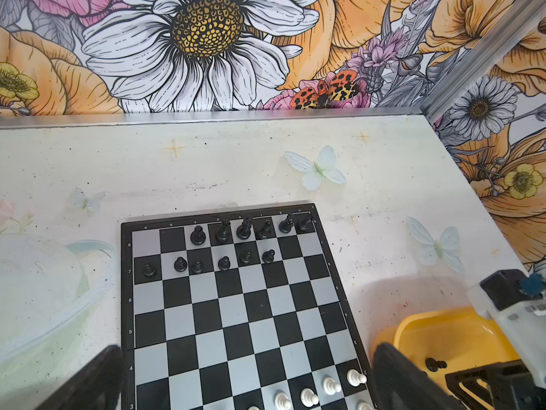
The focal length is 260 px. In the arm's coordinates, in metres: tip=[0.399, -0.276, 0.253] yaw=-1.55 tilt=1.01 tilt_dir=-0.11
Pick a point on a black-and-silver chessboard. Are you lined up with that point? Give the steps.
Black-and-silver chessboard: pixel (232, 335)
Where the gripper would land if lowered vertically: (206, 371)
Gap right in the picture ≈ 0.028 m
Gap up in the picture ≈ 0.033 m
Picture right, in the arm's axes = (cos(yaw), sin(yaw)) = (cos(-1.55), sin(-1.55)) = (0.021, -1.000)
Picture up, in the arm's axes = (-sin(yaw), cos(yaw)) = (1.000, 0.021)
Move = gap right · picture right + gap up · picture up = 0.028 · (0.021, -1.000) + 0.033 · (1.000, 0.021) = (0.034, -0.027) m
Goal = tip + move = (0.399, -0.276) + (0.034, -0.027) = (0.433, -0.303) m
Length of the move = √(0.034² + (-0.027)²) = 0.043 m
Lined up (within 0.02 m)? 0.043 ≥ 0.02, so no
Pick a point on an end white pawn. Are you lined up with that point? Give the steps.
End white pawn: pixel (331, 386)
Where the gripper would land if lowered vertically: (206, 371)
Gap right in the picture ≈ 0.138 m
Gap up in the picture ≈ -0.016 m
Picture right, in the arm's axes = (cos(yaw), sin(yaw)) = (cos(-1.55), sin(-1.55)) = (0.021, -1.000)
Picture up, in the arm's axes = (-sin(yaw), cos(yaw)) = (1.000, 0.021)
Move = gap right · picture right + gap up · picture up = 0.138 · (0.021, -1.000) + (-0.016) · (1.000, 0.021) = (-0.013, -0.138) m
Goal = tip + move = (0.399, -0.276) + (-0.013, -0.138) = (0.386, -0.414) m
Length of the move = √((-0.013)² + (-0.138)²) = 0.139 m
Lined up (within 0.02 m)? 0.139 ≥ 0.02, so no
